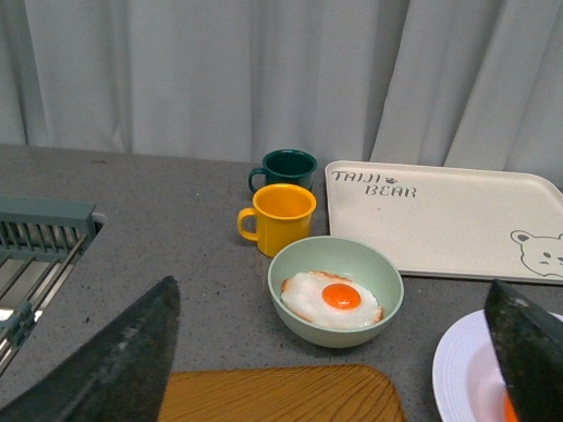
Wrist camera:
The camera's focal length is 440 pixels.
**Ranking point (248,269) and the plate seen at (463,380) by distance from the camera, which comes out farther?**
point (248,269)

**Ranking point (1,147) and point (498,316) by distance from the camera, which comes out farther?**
point (1,147)

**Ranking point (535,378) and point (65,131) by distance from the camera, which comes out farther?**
point (65,131)

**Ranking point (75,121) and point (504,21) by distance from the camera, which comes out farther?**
point (75,121)

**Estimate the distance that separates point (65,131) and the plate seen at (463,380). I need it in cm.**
70.7

